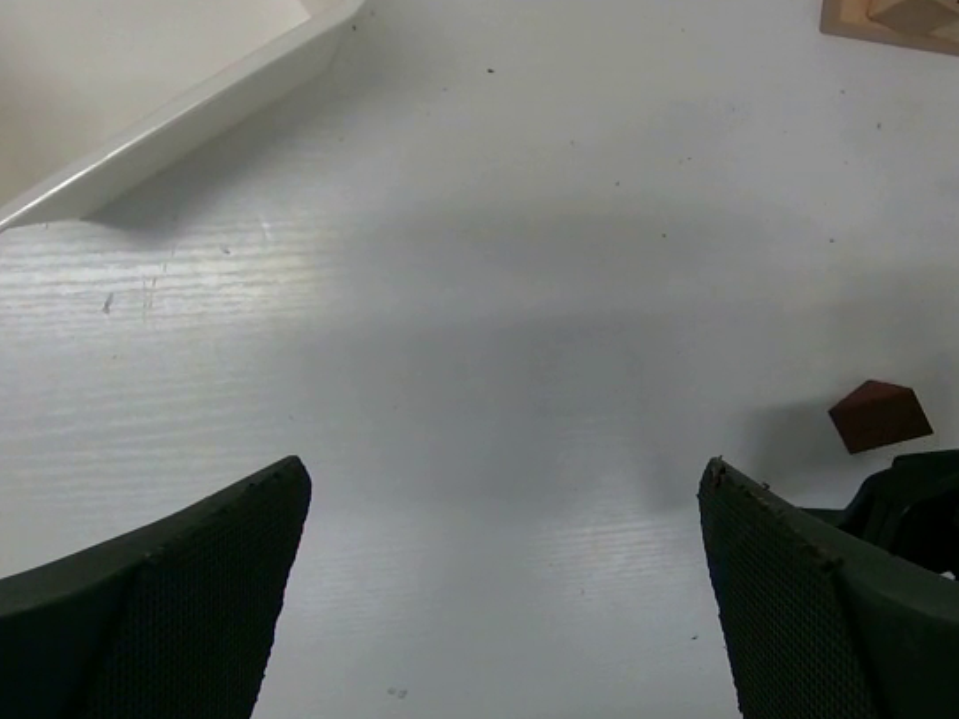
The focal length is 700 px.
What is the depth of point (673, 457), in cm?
34.2
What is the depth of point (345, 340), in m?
0.295
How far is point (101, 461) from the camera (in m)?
0.279
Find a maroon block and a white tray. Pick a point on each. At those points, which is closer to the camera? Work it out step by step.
Maroon block: at (878, 415), depth ≈ 34.6 cm
White tray: at (105, 66), depth ≈ 25.6 cm
Comparison: 25.6 < 34.6
Closer: white tray
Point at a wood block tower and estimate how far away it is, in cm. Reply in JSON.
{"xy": [954, 7], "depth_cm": 29.2}
